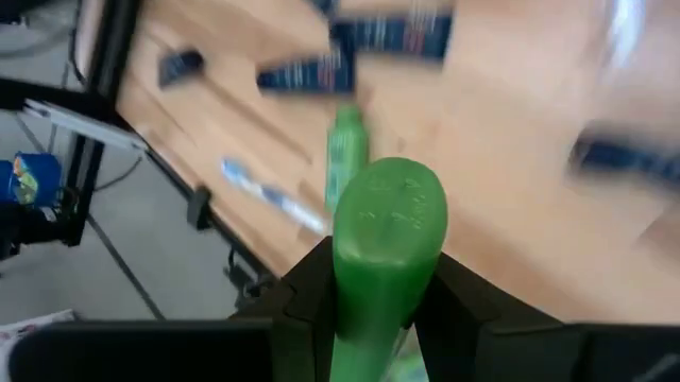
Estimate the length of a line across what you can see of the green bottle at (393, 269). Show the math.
Physical size ≈ 2.2 cm
Edge pixels: (334, 269), (433, 270)
Size in pixels = sqrt((433 - 334)^2 + (270 - 269)^2) = 99 px
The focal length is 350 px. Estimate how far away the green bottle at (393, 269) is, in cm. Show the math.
Depth = focal length * physical size / size in pixels = 350 * 2.2 / 99 = 7.8 cm
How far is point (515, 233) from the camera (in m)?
0.27
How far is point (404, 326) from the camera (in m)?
0.09
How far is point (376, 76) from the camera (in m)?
0.32
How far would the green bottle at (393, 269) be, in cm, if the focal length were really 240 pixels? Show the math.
Depth = focal length * physical size / size in pixels = 240 * 2.2 / 99 = 5.3 cm
